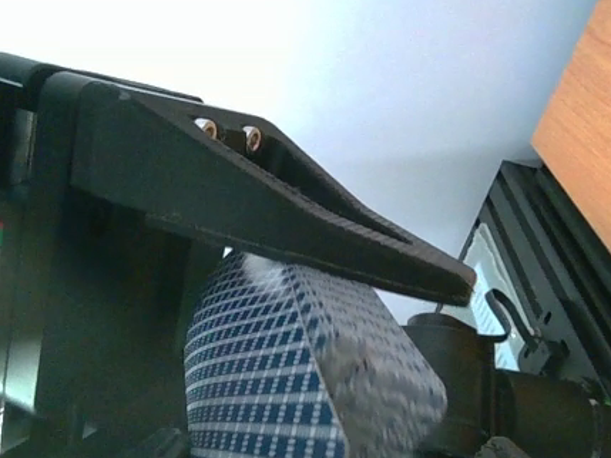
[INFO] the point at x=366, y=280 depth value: 4.1 inches
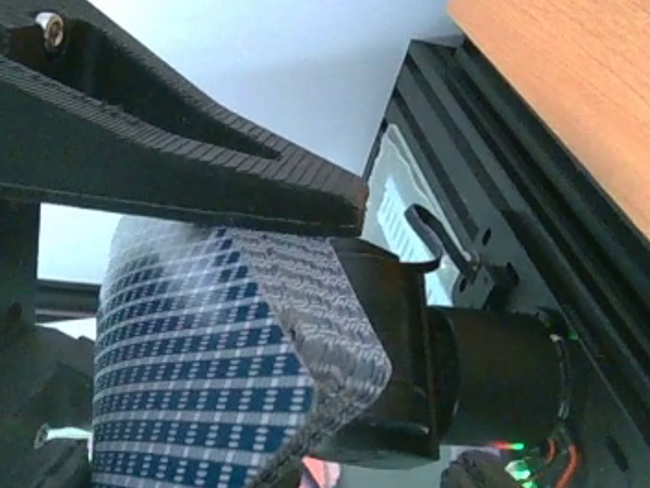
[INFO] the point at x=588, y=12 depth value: 13.9 inches
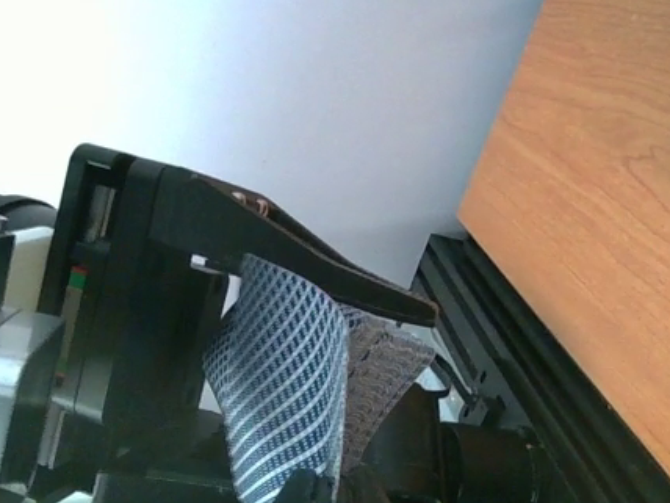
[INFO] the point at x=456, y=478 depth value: 14.3 inches
